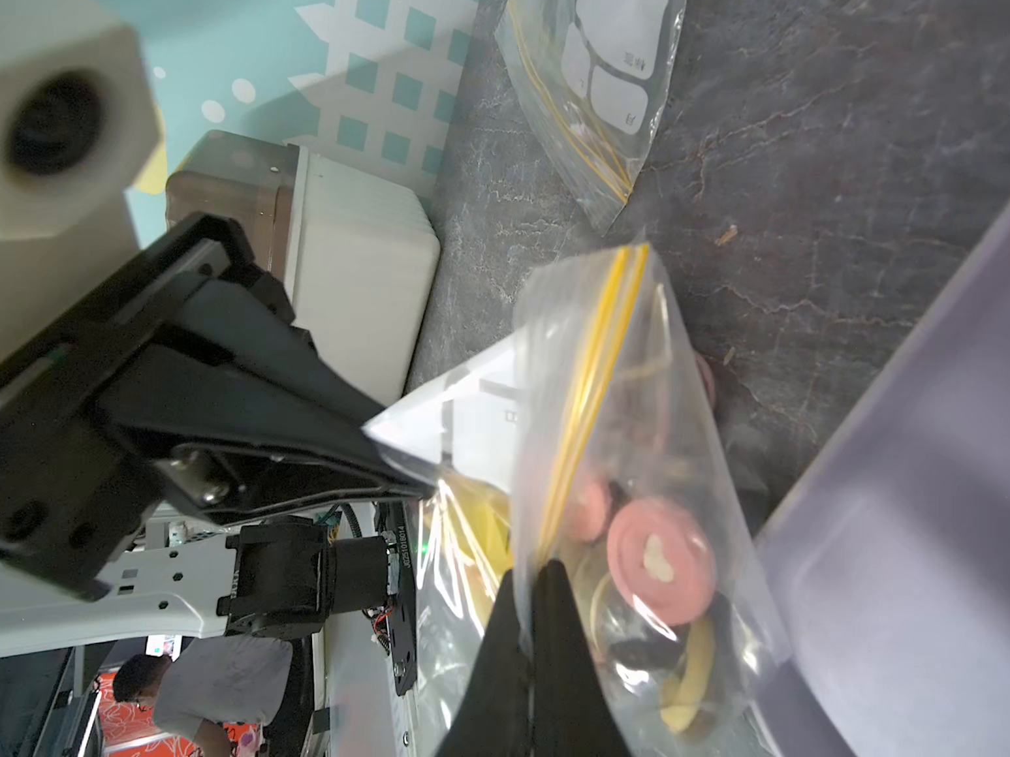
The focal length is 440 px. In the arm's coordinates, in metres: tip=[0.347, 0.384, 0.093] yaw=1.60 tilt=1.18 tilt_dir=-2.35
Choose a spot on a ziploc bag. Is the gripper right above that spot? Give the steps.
Ziploc bag: pixel (587, 32)
Where the gripper would land: (752, 570)
Offset right in the picture ≈ -0.018 m
Offset up in the picture ≈ 0.190 m
Picture right, in the arm's axes = (cos(yaw), sin(yaw)) = (cos(1.60), sin(1.60)) = (-0.029, 1.000)
Picture up, in the arm's axes = (-sin(yaw), cos(yaw)) = (-1.000, -0.029)
Move = offset right * picture right + offset up * picture up = -0.018 * (-0.029, 1.000) + 0.190 * (-1.000, -0.029) = (-0.189, -0.024) m
Target = tip + move = (0.347, 0.384) + (-0.189, -0.024) = (0.158, 0.360) m
Length of the move = sqrt((-0.189)^2 + (-0.024)^2) = 0.191 m
Lined up (within 0.02 m)? 0.191 >= 0.02, so no
